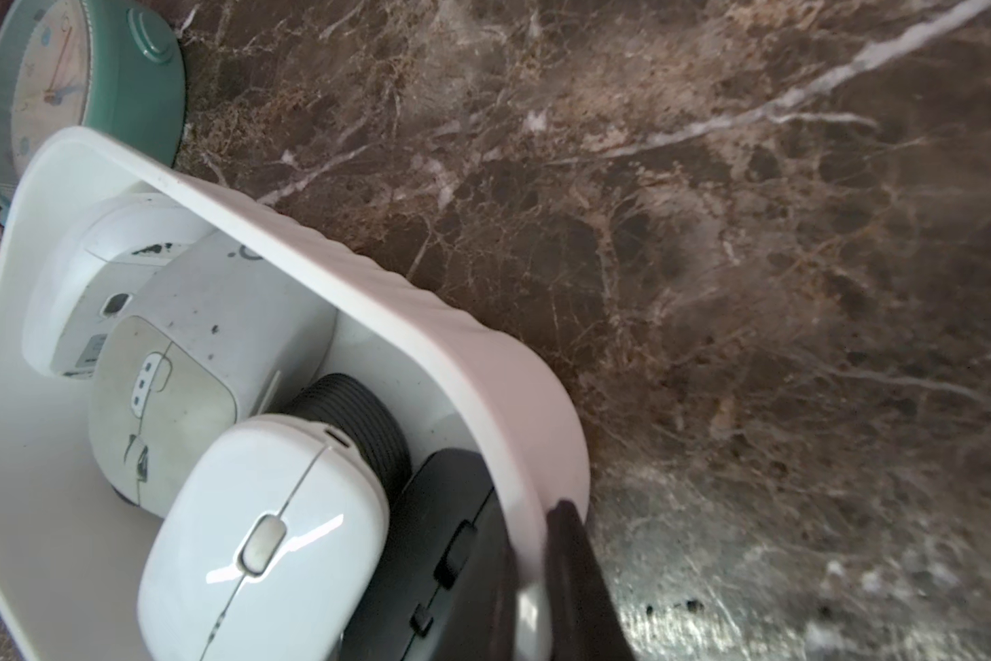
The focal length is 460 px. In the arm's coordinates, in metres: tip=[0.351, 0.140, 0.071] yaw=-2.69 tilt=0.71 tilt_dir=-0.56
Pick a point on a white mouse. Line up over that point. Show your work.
White mouse: at (263, 559)
Spot straight below the gripper: (600, 461)
Offset right in the image: about -0.073 m
Offset up in the image: about -0.017 m
Image right, in the arm's axes = (cos(yaw), sin(yaw)) = (cos(-2.69), sin(-2.69)) = (-0.900, -0.436)
Image up, in the arm's axes = (-sin(yaw), cos(yaw)) = (0.436, -0.900)
Move = offset right * image right + offset up * image up = -0.073 * (-0.900, -0.436) + (-0.017) * (0.436, -0.900) = (0.058, 0.047) m
Target = tip + move = (0.351, 0.140) + (0.058, 0.047) = (0.409, 0.187) m
Distance to move = sqrt(0.058^2 + 0.047^2) = 0.075 m
Lined up before moving (within 0.02 m)? 0.075 >= 0.02, so no
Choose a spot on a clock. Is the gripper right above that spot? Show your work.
Clock: at (87, 62)
Spot straight below the gripper: (600, 461)
Offset right in the image: about -0.234 m
Offset up in the image: about 0.153 m
Image right, in the arm's axes = (cos(yaw), sin(yaw)) = (cos(-2.69), sin(-2.69)) = (-0.900, -0.436)
Image up, in the arm's axes = (-sin(yaw), cos(yaw)) = (0.436, -0.900)
Move = offset right * image right + offset up * image up = -0.234 * (-0.900, -0.436) + 0.153 * (0.436, -0.900) = (0.277, -0.036) m
Target = tip + move = (0.351, 0.140) + (0.277, -0.036) = (0.628, 0.104) m
Distance to move = sqrt(0.277^2 + (-0.036)^2) = 0.279 m
Lined up (within 0.02 m)? 0.279 >= 0.02, so no
